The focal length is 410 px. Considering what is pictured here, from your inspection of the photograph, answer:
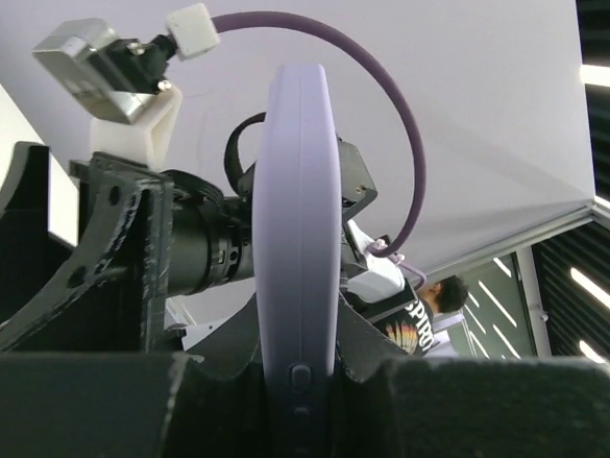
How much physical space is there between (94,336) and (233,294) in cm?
77.3

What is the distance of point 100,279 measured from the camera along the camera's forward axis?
15.3 cm

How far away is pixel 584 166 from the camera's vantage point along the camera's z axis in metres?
0.835

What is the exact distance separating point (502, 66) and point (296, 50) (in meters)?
0.370

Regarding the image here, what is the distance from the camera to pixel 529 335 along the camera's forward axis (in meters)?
4.365

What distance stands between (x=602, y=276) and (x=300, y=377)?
380.6 centimetres

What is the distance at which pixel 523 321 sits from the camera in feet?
14.136

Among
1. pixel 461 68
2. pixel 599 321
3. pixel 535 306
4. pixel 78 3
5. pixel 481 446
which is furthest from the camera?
pixel 535 306

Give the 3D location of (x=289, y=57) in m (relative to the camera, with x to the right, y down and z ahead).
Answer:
(-0.027, -0.293, 0.702)

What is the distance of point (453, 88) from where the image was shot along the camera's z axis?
74.4 cm

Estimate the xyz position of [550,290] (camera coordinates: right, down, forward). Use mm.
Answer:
(2419, 607, 4006)

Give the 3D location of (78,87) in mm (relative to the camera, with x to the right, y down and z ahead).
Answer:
(-104, -65, 187)

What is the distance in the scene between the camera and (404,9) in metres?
0.680

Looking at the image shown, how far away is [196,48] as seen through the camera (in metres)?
0.180

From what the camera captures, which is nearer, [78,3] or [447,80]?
[78,3]

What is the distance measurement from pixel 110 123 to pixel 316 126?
16.1 centimetres

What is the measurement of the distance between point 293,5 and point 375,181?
1.127 ft

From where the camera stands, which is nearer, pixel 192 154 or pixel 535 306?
pixel 192 154

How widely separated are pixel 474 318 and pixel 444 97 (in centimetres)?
405.2

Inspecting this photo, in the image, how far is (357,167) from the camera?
23.8 cm

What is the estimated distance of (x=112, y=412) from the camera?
0.115 ft

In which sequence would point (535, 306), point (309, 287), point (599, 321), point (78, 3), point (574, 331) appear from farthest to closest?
point (535, 306), point (574, 331), point (599, 321), point (78, 3), point (309, 287)

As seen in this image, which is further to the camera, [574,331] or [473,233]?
[574,331]
